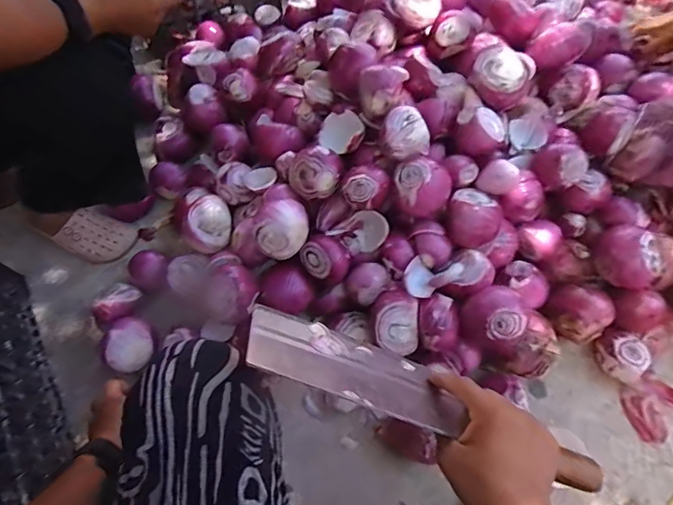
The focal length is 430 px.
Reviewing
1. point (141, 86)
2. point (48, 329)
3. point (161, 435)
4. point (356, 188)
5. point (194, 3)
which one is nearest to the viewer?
point (161, 435)

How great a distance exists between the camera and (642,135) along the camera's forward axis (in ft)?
2.671

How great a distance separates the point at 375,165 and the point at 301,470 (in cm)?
49.9

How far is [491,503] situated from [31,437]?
59.7 centimetres

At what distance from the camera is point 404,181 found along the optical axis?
0.675 m

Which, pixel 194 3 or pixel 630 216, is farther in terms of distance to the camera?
pixel 194 3

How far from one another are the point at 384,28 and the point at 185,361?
0.705m

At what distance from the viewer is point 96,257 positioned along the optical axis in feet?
2.585

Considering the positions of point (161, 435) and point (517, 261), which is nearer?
point (161, 435)

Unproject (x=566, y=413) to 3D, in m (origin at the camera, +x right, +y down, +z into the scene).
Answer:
(0.378, 0.264, 0.729)

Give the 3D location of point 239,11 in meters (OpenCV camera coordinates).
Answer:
(-0.247, -0.613, 1.085)

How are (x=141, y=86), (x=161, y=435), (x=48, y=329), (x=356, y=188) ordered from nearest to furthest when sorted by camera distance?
(x=161, y=435) → (x=356, y=188) → (x=48, y=329) → (x=141, y=86)

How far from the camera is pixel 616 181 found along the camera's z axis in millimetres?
828

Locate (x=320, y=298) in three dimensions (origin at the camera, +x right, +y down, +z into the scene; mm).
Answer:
(-27, 77, 725)

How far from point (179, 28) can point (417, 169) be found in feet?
2.387

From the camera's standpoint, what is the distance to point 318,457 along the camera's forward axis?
68.2 cm

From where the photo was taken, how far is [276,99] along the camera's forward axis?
2.835 ft

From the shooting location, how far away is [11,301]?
0.712 meters

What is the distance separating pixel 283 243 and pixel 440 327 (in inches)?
10.44

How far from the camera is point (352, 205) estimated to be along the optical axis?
27.55 inches

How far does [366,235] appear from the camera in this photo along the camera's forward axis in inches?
28.48

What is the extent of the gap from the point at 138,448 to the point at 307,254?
42.4 cm

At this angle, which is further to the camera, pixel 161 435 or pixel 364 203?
pixel 364 203
